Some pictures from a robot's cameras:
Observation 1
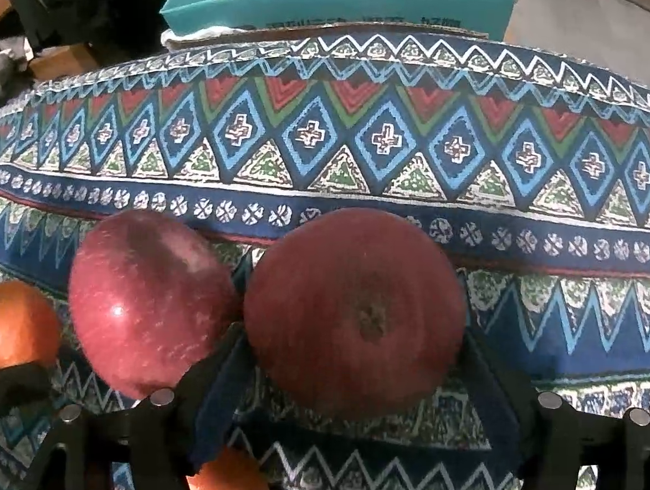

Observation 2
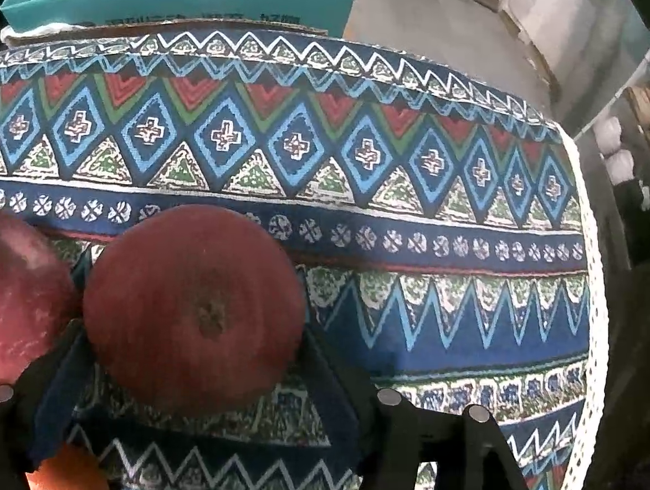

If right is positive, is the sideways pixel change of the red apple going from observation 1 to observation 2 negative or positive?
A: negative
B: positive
A
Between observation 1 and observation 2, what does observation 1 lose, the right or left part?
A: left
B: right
B
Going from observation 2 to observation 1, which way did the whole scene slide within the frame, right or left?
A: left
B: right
B
